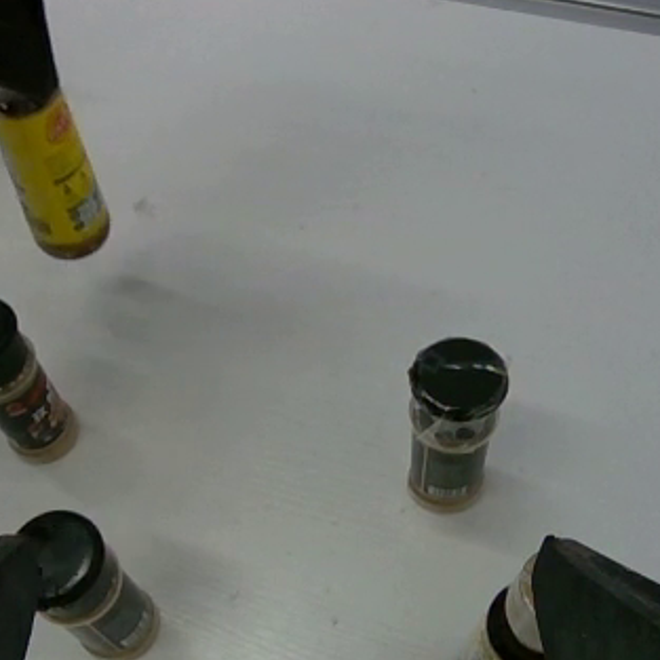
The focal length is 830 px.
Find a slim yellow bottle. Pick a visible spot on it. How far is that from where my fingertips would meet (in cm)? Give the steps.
Where the fingertips would meet: at (279, 554), depth: about 14.9 cm
Slim yellow bottle: at (49, 167), depth: about 39.7 cm
Ahead = object depth - fingertip depth = 39.7 - 14.9 = 24.8 cm
Right of the fingertips: about -11.0 cm
Down from the fingertips: about -15.0 cm
Total distance = sqrt(ahead^2 + right^2 + down^2) = sqrt(24.8^2 + (-11.0)^2 + (-15.0)^2) = 31.0 cm
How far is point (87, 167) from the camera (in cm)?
41.7
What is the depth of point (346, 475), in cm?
44.4
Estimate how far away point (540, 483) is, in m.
0.432
